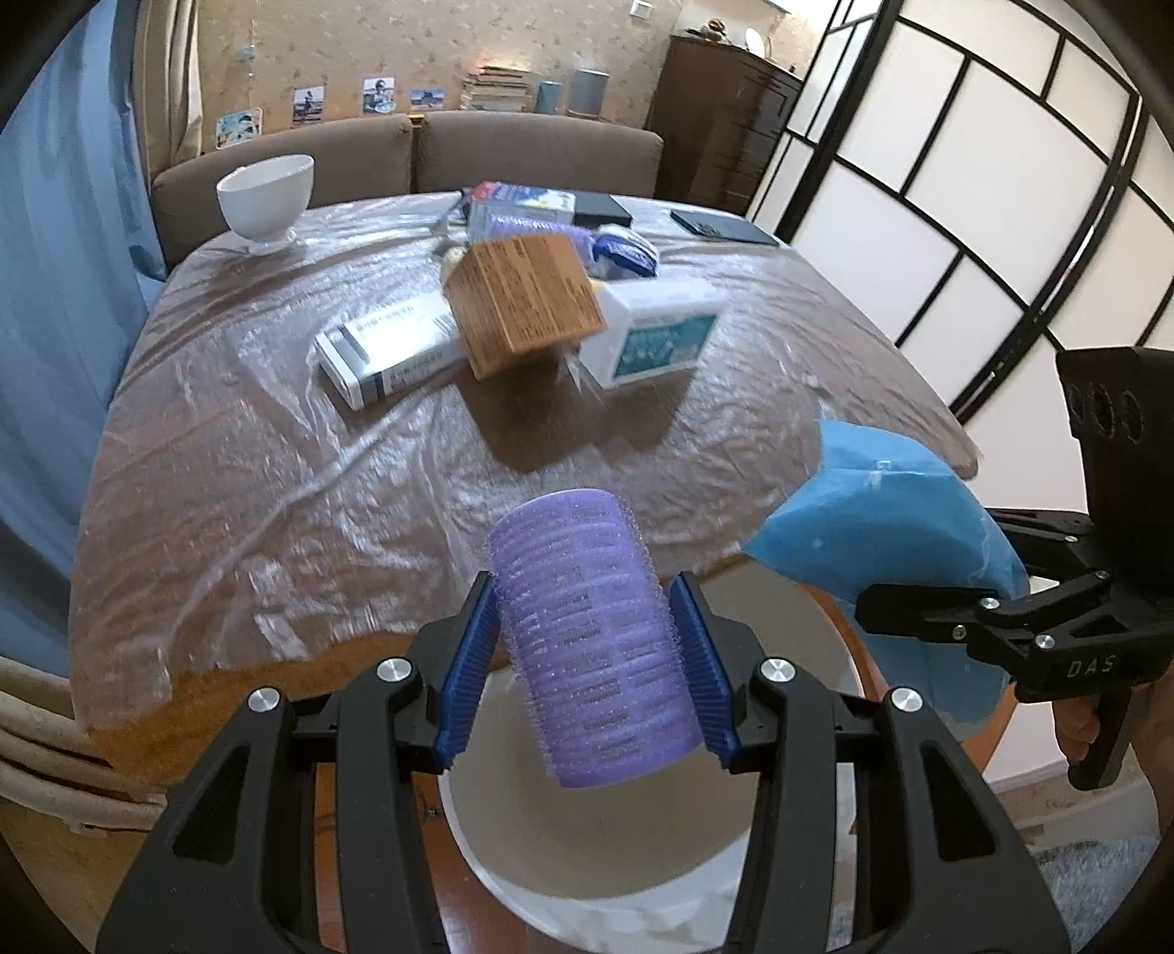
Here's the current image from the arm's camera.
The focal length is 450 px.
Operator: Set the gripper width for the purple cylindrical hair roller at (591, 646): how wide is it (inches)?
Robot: around 1.5 in
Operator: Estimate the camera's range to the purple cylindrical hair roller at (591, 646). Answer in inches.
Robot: around 3.6 in
